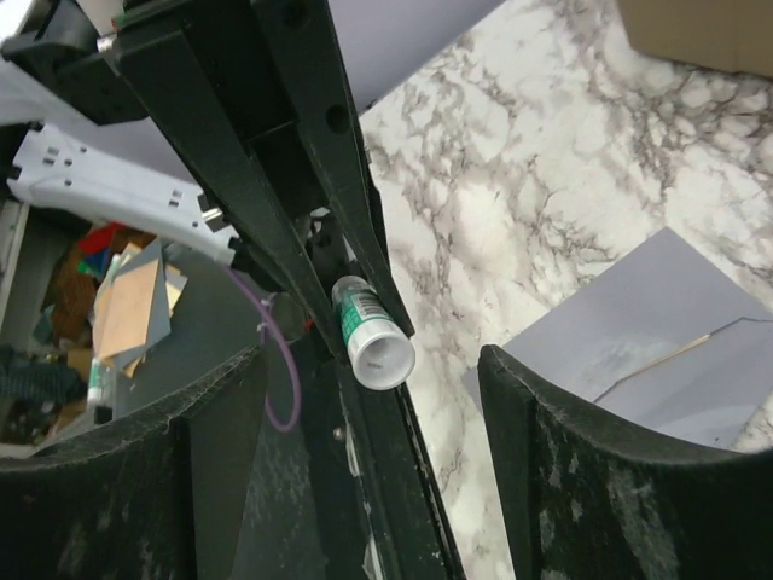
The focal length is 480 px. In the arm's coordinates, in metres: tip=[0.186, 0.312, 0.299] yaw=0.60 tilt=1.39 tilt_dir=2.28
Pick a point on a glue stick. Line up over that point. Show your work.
Glue stick: pixel (382, 355)
Going straight down, the gripper lands at: (371, 355)
Offset right in the image ≈ 0.004 m
Offset up in the image ≈ 0.000 m
Image right, in the arm's axes = (cos(yaw), sin(yaw)) = (cos(0.60), sin(0.60)) = (0.825, 0.565)
Image up, in the arm's axes = (-sin(yaw), cos(yaw)) = (-0.565, 0.825)
Move = offset right × image right + offset up × image up = 0.004 × (0.825, 0.565) + 0.000 × (-0.565, 0.825) = (0.003, 0.002) m
Target = tip + move = (0.186, 0.312) + (0.003, 0.002) = (0.189, 0.314) m
Length of the move = √(0.003² + 0.002²) = 0.004 m
Already lined up (within 0.02 m)? 0.004 < 0.02, so yes
